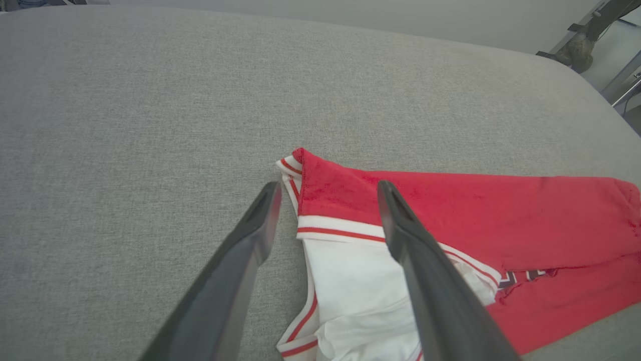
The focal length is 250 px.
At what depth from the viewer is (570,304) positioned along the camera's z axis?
0.208 m

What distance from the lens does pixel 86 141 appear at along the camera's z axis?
19.8cm

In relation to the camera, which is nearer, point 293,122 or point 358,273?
point 358,273

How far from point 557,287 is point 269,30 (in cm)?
43.1

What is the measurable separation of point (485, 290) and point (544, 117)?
30.9cm

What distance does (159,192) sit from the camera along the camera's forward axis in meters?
0.189

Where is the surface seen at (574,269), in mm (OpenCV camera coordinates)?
(247, 96, 224)

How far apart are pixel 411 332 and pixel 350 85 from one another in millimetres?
249

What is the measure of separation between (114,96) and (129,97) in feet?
0.046

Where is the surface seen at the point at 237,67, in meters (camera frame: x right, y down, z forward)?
(-0.094, -0.118, 0.274)

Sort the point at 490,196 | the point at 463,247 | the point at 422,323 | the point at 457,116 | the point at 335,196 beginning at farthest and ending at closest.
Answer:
the point at 457,116, the point at 490,196, the point at 463,247, the point at 335,196, the point at 422,323

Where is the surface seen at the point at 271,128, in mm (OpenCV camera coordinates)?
(-48, -42, 238)

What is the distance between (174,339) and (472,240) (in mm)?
241

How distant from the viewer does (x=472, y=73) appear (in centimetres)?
37.2

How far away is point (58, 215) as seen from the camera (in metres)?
0.168

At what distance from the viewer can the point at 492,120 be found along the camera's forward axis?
31.2 centimetres

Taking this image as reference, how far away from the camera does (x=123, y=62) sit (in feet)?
0.821

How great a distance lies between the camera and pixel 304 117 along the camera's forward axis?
25.2 cm

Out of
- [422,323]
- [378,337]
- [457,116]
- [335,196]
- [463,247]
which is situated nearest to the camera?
[422,323]

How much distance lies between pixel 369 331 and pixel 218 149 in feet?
0.606

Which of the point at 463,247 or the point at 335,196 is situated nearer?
the point at 335,196

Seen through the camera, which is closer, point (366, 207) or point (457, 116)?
point (366, 207)

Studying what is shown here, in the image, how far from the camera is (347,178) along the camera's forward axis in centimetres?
19.8
